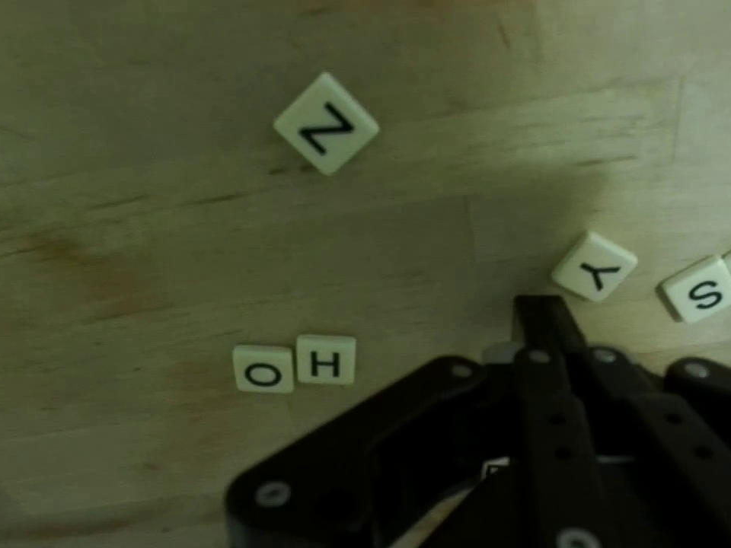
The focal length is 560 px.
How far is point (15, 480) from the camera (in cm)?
21.7
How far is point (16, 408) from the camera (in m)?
0.19
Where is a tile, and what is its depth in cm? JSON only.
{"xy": [324, 124], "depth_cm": 13.4}
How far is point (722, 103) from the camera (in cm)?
14.0
